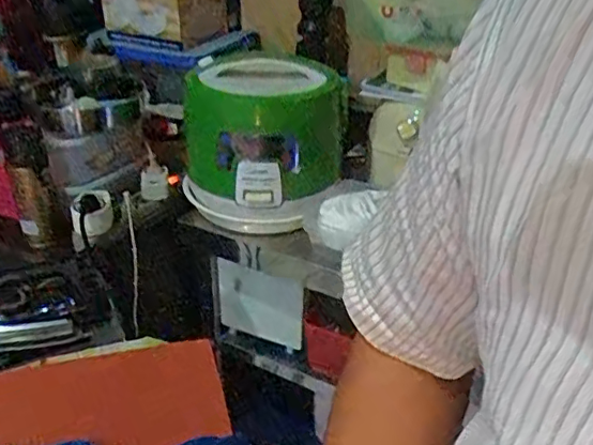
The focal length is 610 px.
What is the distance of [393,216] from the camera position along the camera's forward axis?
0.38 meters

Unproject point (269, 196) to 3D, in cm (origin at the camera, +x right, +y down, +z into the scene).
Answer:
(-4.5, -4.3, 100.6)

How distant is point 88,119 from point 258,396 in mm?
584

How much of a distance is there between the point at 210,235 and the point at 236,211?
9.1 cm

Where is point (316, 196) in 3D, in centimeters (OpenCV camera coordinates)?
(3.4, -4.5, 103.8)

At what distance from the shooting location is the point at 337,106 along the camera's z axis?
42.54 inches

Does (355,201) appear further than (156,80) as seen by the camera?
No

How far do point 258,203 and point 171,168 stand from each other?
0.22 metres

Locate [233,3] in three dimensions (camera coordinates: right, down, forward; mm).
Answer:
(-140, -490, 1369)

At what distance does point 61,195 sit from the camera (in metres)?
0.97

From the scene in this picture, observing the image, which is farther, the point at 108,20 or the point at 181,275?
the point at 108,20

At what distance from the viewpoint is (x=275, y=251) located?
1.10 m

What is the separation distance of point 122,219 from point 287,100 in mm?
349

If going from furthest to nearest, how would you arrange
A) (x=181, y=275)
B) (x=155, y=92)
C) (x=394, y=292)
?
(x=155, y=92), (x=181, y=275), (x=394, y=292)

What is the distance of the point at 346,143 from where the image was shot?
45.31 inches

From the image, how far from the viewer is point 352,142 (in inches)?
46.40

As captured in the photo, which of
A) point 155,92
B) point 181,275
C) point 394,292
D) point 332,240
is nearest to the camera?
point 394,292

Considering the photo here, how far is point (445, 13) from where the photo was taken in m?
1.04

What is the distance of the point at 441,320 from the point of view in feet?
1.22

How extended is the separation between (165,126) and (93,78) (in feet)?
0.50

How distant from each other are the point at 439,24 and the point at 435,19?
0.01 meters

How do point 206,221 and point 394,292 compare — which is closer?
point 394,292

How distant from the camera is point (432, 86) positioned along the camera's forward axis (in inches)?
40.56
